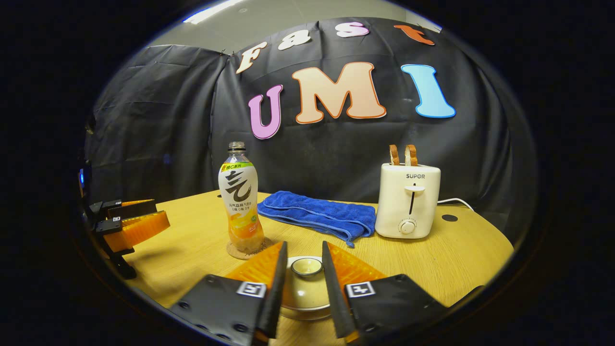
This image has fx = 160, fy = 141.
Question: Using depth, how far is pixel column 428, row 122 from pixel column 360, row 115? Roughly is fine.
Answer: 28 cm.

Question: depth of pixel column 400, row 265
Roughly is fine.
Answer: 19 cm.

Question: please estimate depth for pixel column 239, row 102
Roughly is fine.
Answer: 84 cm.

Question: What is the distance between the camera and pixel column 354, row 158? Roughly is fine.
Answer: 60 cm.

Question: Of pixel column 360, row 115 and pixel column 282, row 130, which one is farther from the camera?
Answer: Pixel column 282, row 130.

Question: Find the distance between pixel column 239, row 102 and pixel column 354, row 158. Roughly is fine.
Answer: 83 cm.

